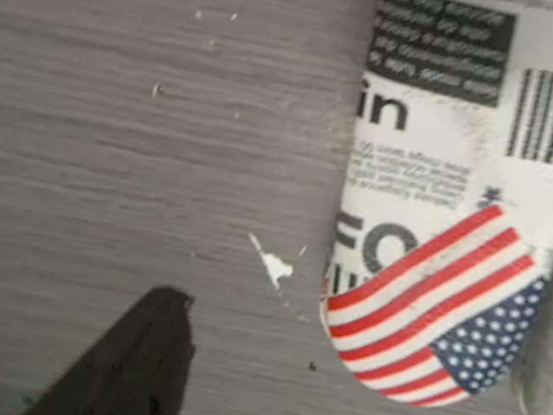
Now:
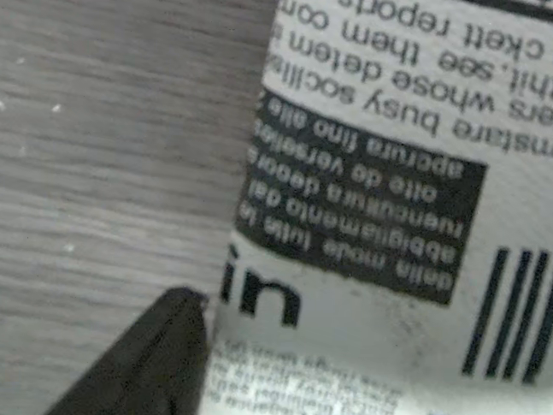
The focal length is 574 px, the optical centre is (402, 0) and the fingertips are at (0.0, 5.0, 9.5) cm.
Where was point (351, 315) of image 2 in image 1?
[438, 118]
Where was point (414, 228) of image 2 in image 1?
[475, 57]
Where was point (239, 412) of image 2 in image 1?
[367, 192]
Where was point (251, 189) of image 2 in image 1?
[377, 42]
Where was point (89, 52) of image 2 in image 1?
out of view
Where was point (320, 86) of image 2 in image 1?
out of view
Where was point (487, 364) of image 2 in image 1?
[522, 148]
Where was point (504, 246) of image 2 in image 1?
[529, 67]
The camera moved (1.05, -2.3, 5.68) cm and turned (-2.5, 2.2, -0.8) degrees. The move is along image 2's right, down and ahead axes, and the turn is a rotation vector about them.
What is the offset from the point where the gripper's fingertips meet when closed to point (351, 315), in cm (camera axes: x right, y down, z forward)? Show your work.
In image 1: (438, 118)
Lens distortion: small
Without the rotation = (438, 118) rotated by (2.5, -2.2, 0.8) degrees = (414, 92)
Parallax in y = 92 − 315 = -223 px
Pixels from centre = 92 − 0 = 92 px
Depth = (focal length × move down − pixels from centre × move ahead) ÷ parallax = (574 × (-2.3) − 92 × 5.68) ÷ (-223) = (-1320.2 − 522.56) ÷ (-223) = -1842.76 ÷ (-223) = 8.3 cm
Right of the camera ≈ -0.7 cm
Down from the camera ≈ 4.3 cm
Offset = (right, down, depth) − fingertips = (-0.7, 4.3, 8.3) − (0.0, 5.0, 9.5) = (-0.7, -0.7, -1.2) cm
Between the fingers? maybe
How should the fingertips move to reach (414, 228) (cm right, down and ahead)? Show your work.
In image 1: (475, 57)
Lens distortion: small
Without the rotation = (475, 57) rotated by (2.5, -2.2, 0.8) degrees = (452, 32)
Parallax in y = 32 − 228 = -196 px
Pixels from centre = 32 − 0 = 32 px
Depth = (focal length × move down − pixels from centre × move ahead) ÷ parallax = (574 × (-2.3) − 32 × 5.68) ÷ (-196) = (-1320.2 − 181.76) ÷ (-196) = -1501.96 ÷ (-196) = 7.7 cm
Right of the camera ≈ 0.1 cm
Down from the camera ≈ 2.8 cm
Offset = (right, down, depth) − fingertips = (0.1, 2.8, 7.7) − (0.0, 5.0, 9.5) = (0.1, -2.2, -1.8) cm
Between the fingers? no
